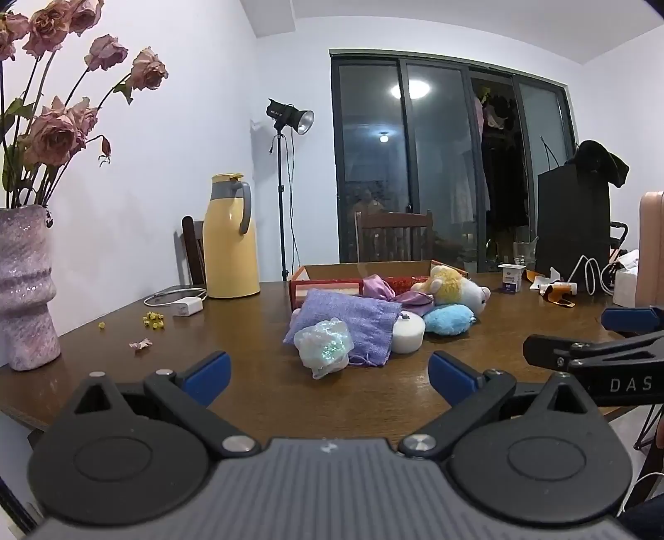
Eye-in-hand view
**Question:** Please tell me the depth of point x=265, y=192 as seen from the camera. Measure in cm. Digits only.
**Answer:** 217

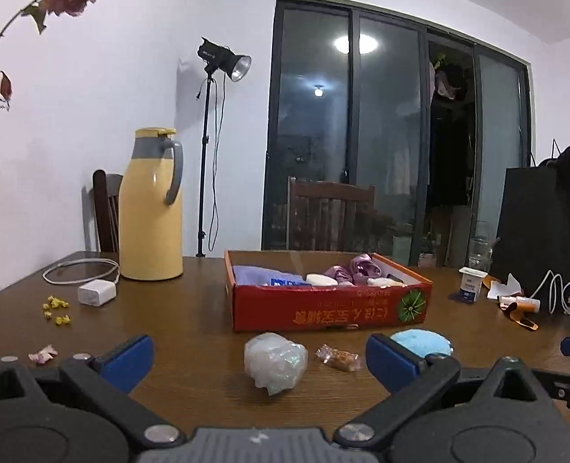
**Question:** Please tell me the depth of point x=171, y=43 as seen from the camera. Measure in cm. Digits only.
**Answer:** 165

